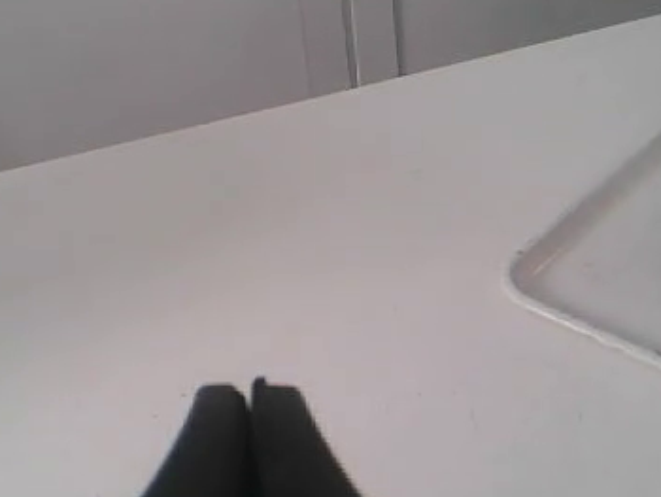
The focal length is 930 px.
The Euclidean distance from the spot at (238, 327) to the tray @ (618, 291) measures 0.208 metres.
Seen from the camera, the tray @ (618, 291) lies at a depth of 0.524 metres.
Straight-line distance, the spot at (199, 155) to the spot at (497, 496): 0.361 metres.
Between the spot at (548, 189) and the spot at (527, 467), the one that comes first in depth is the spot at (527, 467).
The camera sees the spot at (199, 155) at a depth of 0.689 metres.
